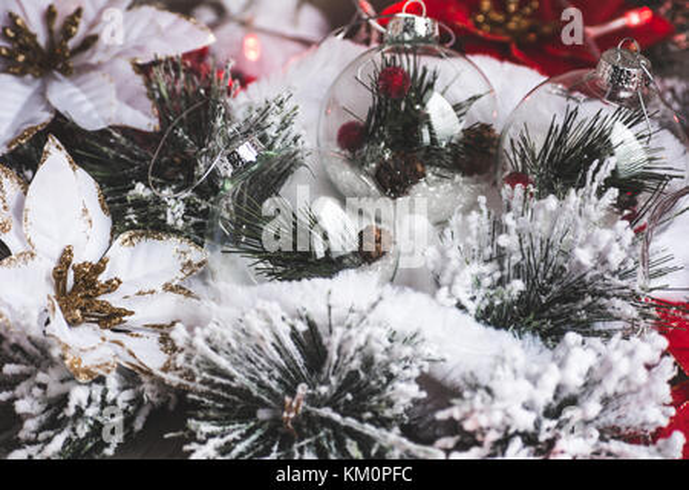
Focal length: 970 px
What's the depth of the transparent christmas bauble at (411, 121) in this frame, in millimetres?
Around 425 millimetres.

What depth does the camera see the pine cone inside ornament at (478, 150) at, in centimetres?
Looks like 44.6 centimetres.

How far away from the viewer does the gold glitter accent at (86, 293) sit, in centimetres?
Its depth is about 39.1 centimetres.

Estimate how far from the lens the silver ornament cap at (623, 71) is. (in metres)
It's about 0.413 metres away.

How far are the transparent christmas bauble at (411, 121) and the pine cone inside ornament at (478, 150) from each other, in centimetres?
About 4.0 centimetres apart.

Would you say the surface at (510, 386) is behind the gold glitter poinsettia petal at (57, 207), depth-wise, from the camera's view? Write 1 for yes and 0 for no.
0

